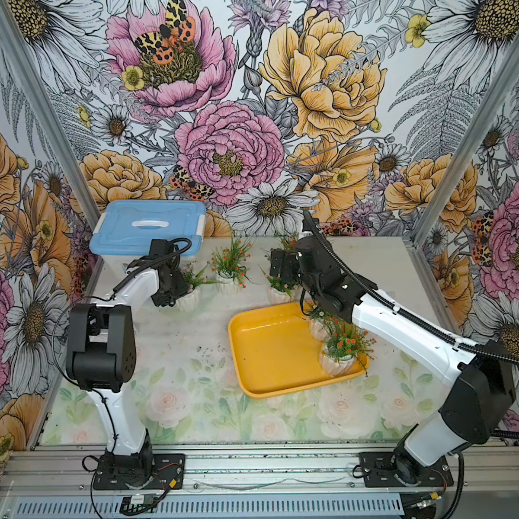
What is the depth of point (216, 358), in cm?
93.6
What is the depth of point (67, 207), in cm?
102.7
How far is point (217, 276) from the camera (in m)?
1.040
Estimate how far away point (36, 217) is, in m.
0.880
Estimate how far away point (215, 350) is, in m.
0.955
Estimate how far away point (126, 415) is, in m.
0.594
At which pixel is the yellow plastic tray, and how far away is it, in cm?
(274, 351), 94.7 cm
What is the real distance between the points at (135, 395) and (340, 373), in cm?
55.1
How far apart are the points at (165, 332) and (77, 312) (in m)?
0.477
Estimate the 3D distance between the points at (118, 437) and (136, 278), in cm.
29.6
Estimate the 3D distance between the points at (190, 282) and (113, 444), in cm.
46.5
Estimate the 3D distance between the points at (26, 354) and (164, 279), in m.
0.430
